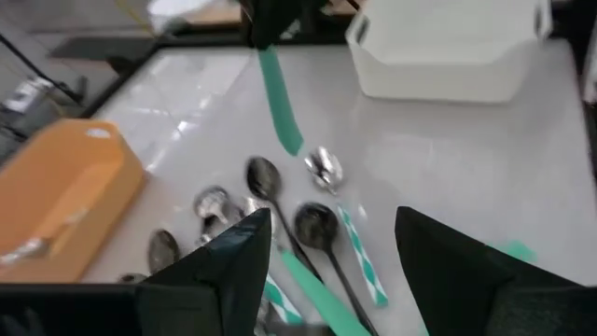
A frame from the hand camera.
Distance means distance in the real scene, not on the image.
The Euclidean distance from point <453, 294> to point <396, 180> measures 10.2 in.
Measured point to point, point <578, 173> and point <300, 99> are 12.9 in apart.
In this image, the depth of point <155, 153> is roughly 17.8 in.
The picture puts point <396, 180> at a depth of 12.6 in.
